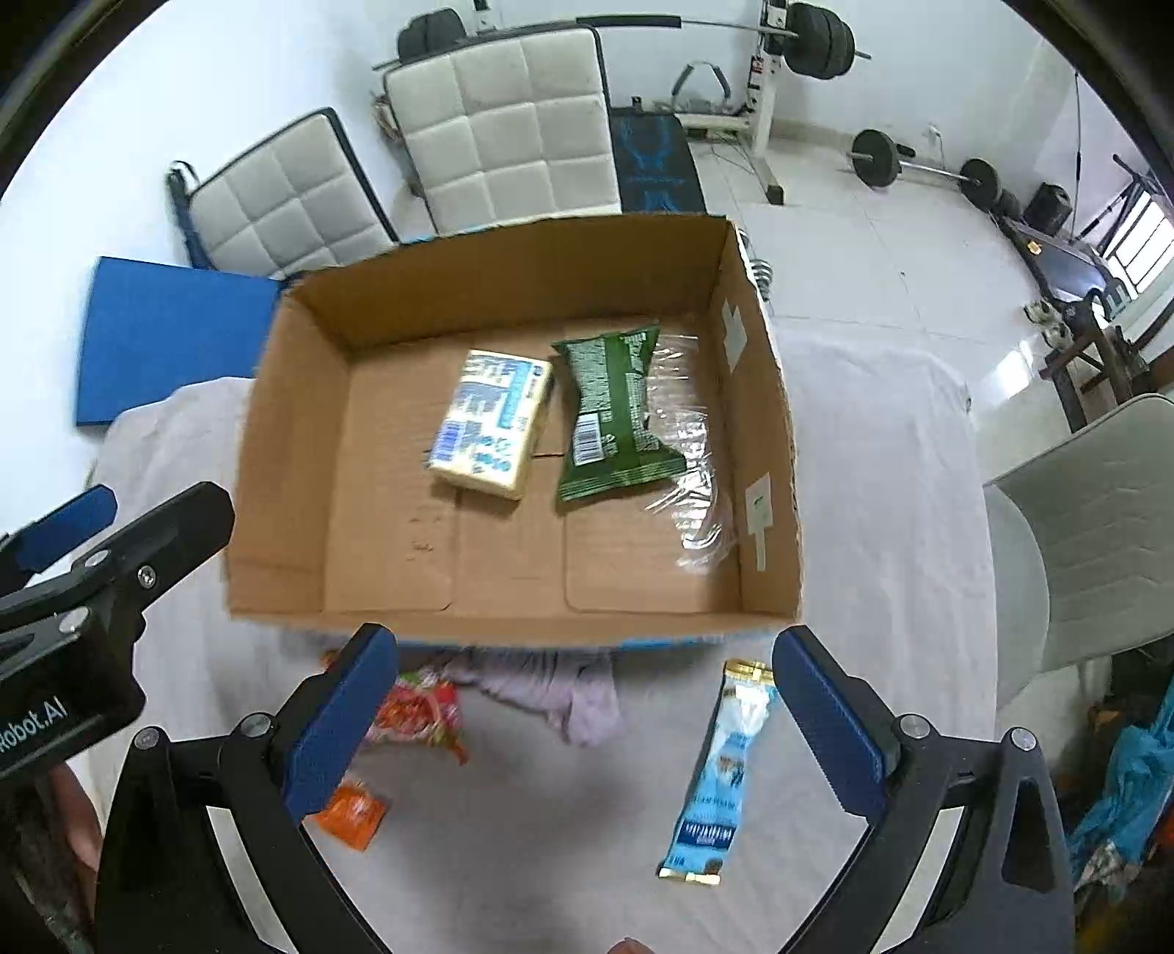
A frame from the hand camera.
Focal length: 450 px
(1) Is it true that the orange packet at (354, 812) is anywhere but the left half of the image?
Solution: No.
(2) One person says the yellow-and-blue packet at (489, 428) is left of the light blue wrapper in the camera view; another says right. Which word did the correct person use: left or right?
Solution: Left.
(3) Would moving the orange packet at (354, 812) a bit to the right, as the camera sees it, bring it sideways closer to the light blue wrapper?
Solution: Yes.
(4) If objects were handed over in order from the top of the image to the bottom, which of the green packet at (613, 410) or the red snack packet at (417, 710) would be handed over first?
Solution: The green packet.
